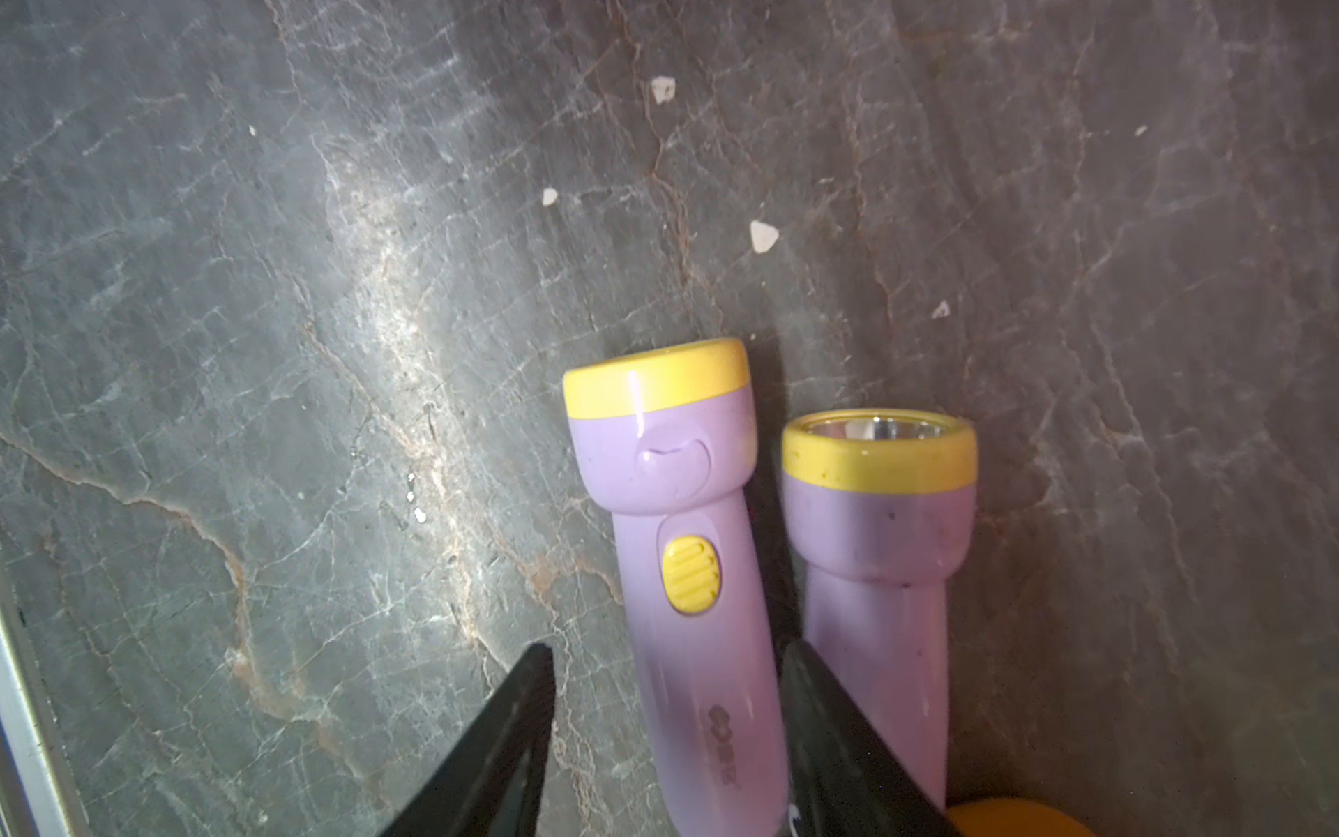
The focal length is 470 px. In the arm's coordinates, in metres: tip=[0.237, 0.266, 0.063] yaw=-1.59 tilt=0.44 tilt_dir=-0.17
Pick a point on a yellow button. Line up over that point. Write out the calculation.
Yellow button: pixel (681, 552)
Spot straight below the gripper: (660, 643)
Gap right in the picture ≈ 0.005 m
Gap up in the picture ≈ 0.021 m
Picture right, in the arm's axes = (cos(yaw), sin(yaw)) = (cos(-1.59), sin(-1.59)) = (-0.019, -1.000)
Picture up, in the arm's axes = (-sin(yaw), cos(yaw)) = (1.000, -0.019)
Move = gap right · picture right + gap up · picture up = 0.005 · (-0.019, -1.000) + 0.021 · (1.000, -0.019) = (0.021, -0.005) m
New position = tip + move = (0.237, 0.266) + (0.021, -0.005) = (0.258, 0.261) m
Distance to move = √(0.021² + (-0.005)²) = 0.022 m
Lined up already (within 0.02 m)? 0.022 ≥ 0.02, so no
